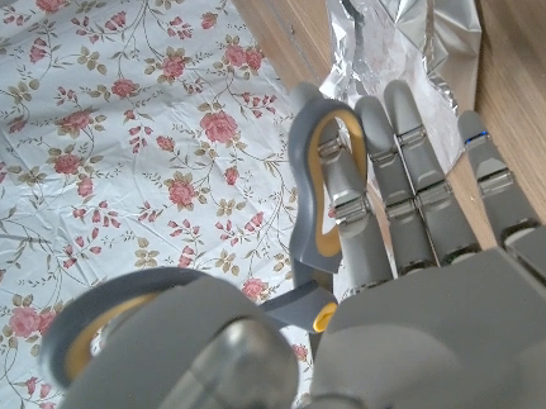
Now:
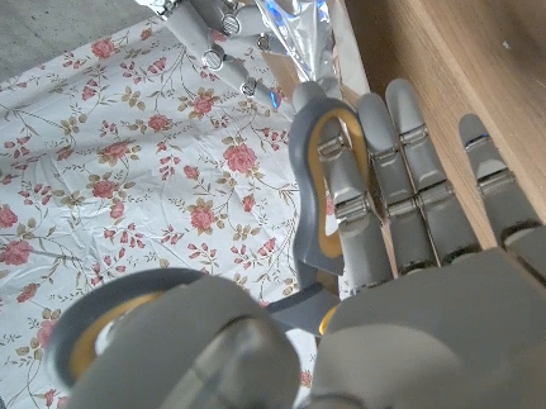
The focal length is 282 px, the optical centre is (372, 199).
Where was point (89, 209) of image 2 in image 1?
[52, 187]
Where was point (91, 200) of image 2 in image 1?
[54, 177]
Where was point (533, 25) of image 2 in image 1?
out of view
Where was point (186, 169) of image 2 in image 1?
[160, 139]
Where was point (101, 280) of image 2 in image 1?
[76, 263]
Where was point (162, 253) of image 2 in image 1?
[140, 232]
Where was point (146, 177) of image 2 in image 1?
[114, 150]
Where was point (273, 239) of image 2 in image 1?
[260, 214]
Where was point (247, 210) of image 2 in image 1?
[231, 183]
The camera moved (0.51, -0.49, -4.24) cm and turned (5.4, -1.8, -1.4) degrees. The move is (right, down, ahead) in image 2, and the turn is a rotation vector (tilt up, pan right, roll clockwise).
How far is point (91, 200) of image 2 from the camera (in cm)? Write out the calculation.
Match in image 1: (54, 177)
Lens distortion: small
Corrected for the turn = (54, 177) rotated by (-5.4, 1.8, 1.4) degrees = (75, 197)
Disparity in x = 75 - 91 = -16 px
Pixels from centre = 75 - 372 = -297 px
Depth = (focal length * move right - pixels from centre * move ahead) / disparity = (282 * 0.51 - (-297) * (-4.24)) / (-16) = (143.82 - 1259.28) / (-16) = -1115.46 / (-16) = 69.7 cm
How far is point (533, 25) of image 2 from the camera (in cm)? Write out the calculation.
Match in image 1: out of view, so can't triangulate
Depth ~ 17.0 cm
